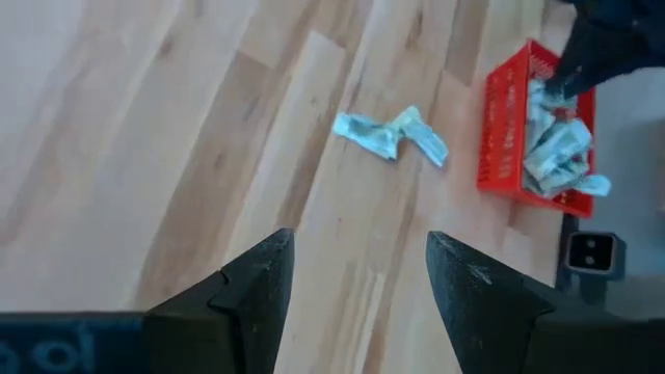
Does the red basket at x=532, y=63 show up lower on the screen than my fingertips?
No.
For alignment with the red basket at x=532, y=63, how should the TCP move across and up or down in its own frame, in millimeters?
Right: 187 millimeters, up: 60 millimeters.
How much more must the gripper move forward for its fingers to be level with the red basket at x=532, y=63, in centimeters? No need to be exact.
26 centimeters.
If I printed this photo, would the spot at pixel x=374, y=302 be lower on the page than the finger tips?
Yes.
